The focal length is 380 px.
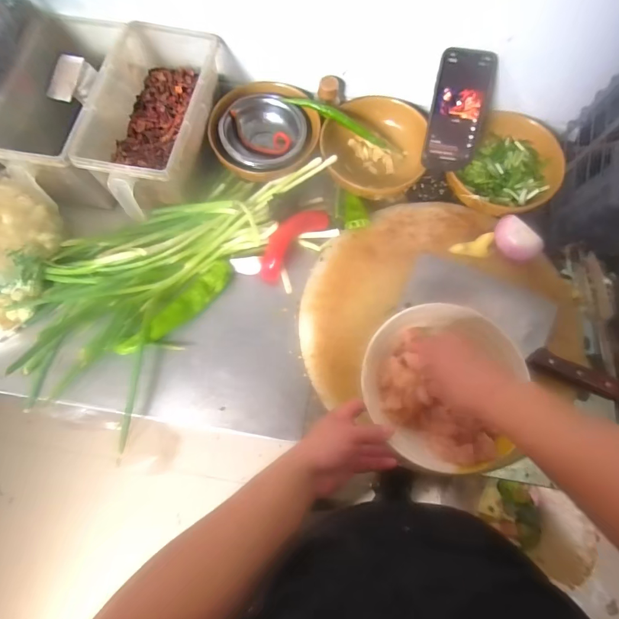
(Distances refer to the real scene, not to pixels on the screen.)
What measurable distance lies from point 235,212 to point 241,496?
1.416 feet

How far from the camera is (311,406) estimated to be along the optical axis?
57.9cm

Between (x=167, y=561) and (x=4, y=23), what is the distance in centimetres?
76.0

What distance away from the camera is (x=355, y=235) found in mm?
636

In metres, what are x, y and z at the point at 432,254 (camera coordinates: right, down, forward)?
(0.202, -0.090, 0.628)

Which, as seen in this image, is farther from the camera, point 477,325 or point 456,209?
point 456,209

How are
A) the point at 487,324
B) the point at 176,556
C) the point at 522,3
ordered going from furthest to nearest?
the point at 522,3, the point at 487,324, the point at 176,556

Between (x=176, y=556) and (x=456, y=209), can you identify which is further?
(x=456, y=209)

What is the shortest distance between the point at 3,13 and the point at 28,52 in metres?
0.07

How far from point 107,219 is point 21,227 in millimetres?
147

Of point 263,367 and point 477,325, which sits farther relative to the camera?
point 263,367

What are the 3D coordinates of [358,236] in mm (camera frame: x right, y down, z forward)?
(82, -121, 634)

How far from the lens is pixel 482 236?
0.63 meters

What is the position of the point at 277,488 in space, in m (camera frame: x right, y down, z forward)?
(-0.033, 0.185, 0.396)

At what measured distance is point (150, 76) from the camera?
2.175 feet

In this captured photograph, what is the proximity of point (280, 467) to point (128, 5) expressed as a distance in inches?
52.68

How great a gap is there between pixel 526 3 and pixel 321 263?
66.2cm

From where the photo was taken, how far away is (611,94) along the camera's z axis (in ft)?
1.83

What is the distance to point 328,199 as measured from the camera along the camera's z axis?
2.406ft

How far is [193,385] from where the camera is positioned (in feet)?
1.96

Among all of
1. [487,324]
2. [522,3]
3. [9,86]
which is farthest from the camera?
[522,3]

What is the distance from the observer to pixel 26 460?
4.284ft

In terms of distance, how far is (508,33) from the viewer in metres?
0.80
